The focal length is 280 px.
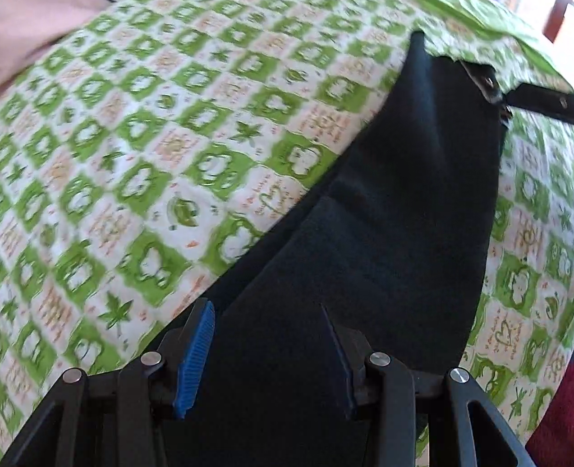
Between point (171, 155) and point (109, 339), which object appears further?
point (171, 155)

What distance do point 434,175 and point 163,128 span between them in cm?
19.9

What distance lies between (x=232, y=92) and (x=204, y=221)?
0.109 metres

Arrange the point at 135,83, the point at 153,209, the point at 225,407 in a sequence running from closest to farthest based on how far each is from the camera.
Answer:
the point at 225,407
the point at 153,209
the point at 135,83

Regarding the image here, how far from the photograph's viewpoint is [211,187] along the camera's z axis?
6.72 inches

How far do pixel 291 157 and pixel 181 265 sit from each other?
9.8 cm

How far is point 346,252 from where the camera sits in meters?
0.156

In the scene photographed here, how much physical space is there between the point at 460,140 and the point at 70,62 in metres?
0.438

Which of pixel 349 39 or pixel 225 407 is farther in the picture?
pixel 349 39

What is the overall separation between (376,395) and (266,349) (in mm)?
81

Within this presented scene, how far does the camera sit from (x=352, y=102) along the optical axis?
198mm

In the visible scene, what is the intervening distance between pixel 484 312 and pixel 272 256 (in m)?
0.149

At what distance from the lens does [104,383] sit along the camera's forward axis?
0.064m

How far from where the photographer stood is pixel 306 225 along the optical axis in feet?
0.528

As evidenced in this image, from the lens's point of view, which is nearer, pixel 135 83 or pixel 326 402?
pixel 326 402

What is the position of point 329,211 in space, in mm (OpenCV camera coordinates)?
(25, -13, 164)

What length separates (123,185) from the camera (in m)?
0.171

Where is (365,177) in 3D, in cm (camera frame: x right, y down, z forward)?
(5.1, -3.6, 17.3)

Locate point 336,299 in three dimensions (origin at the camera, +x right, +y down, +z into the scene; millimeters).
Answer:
(27, 35, 146)

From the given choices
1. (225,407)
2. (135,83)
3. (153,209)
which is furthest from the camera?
(135,83)

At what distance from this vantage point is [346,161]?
177mm

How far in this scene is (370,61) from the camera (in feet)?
0.719

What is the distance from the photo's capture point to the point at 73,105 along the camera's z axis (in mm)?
197
